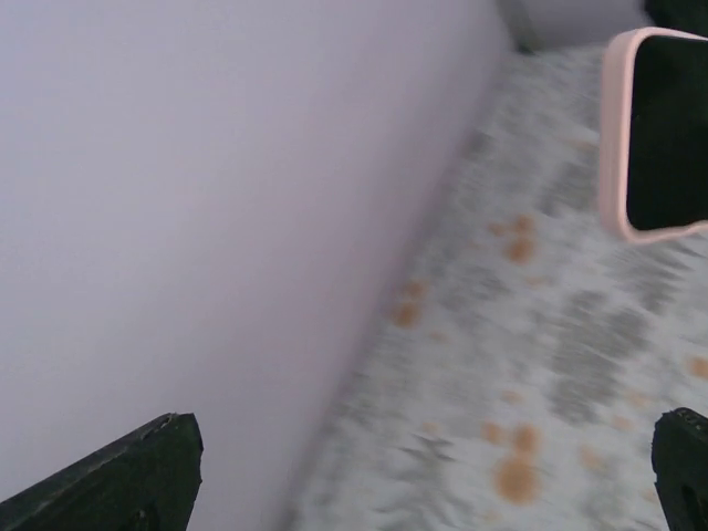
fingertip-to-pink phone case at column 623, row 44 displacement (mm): right: 66; up: 71; forward: 104
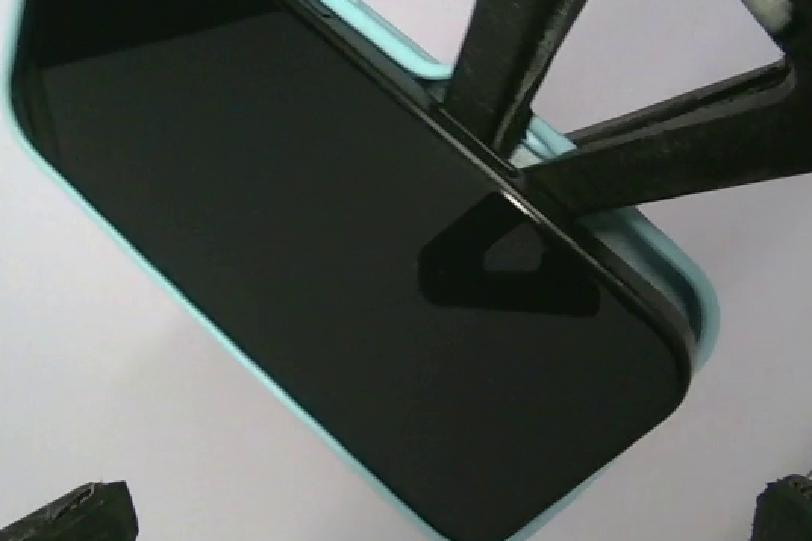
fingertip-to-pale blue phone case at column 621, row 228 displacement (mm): right: 29; up: 34; forward: 29
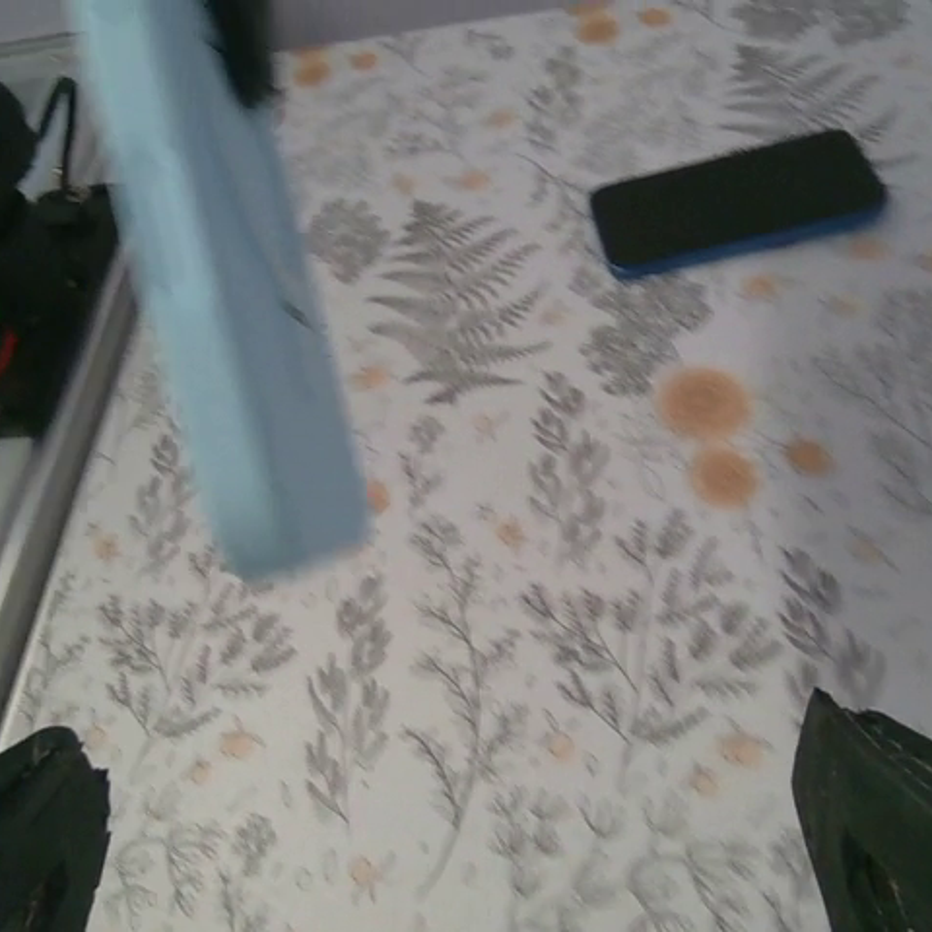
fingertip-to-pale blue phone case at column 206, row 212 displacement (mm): left: 38; up: 54; forward: 51
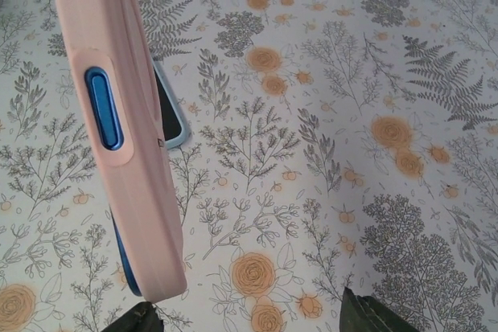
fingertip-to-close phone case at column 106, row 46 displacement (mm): left: 36; up: 69; forward: 14
